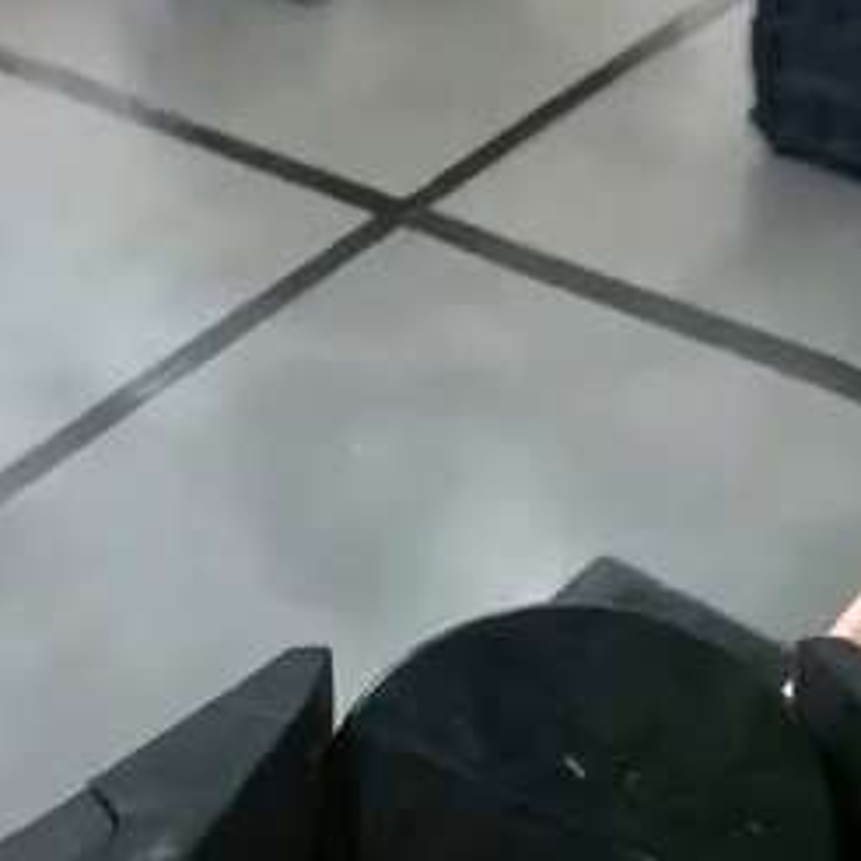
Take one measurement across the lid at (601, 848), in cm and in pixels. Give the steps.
Actual span ≈ 4.0 cm
Endpoints: (327, 848), (831, 848)
Apparent span = 831 - 327 = 504 px
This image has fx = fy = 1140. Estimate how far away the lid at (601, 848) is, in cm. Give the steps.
Distance = focal length * actual span / apparent span = 1140 * 4.0 / 504 = 9.0 cm
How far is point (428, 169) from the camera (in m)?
2.35
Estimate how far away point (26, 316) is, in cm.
216.9
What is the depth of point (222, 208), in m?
2.35
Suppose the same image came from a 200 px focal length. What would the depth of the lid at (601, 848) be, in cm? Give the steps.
Distance = focal length * actual span / apparent span = 200 * 4.0 / 504 = 1.6 cm
